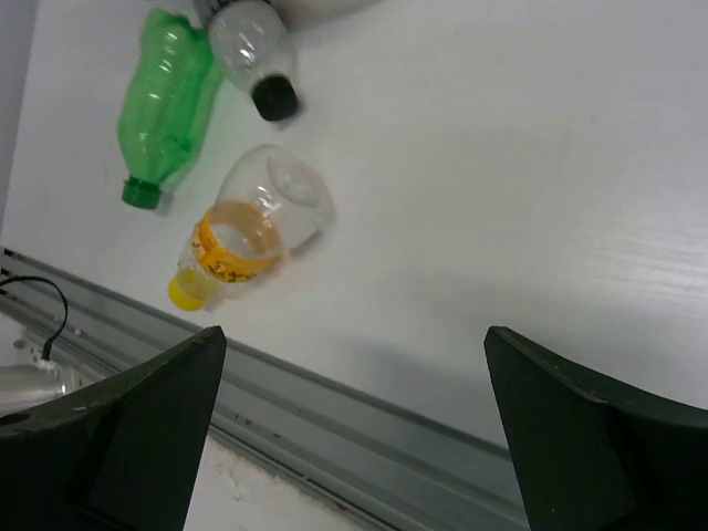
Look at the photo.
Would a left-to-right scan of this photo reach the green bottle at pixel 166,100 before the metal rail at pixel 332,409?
Yes
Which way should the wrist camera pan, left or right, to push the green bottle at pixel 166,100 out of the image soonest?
Right
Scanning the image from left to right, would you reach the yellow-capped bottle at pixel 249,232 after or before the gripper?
Before
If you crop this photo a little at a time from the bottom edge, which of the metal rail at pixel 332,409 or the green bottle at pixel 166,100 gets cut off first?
The metal rail
